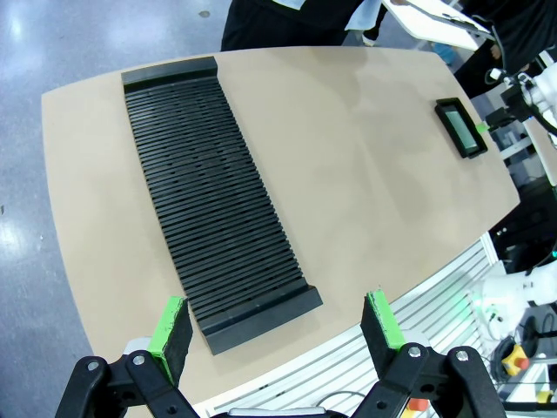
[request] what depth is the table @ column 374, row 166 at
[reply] About 63.9 centimetres.
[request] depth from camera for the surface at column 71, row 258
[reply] About 39.5 centimetres.
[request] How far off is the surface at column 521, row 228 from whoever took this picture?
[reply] About 160.3 centimetres.
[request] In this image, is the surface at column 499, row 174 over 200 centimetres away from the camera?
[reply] No.
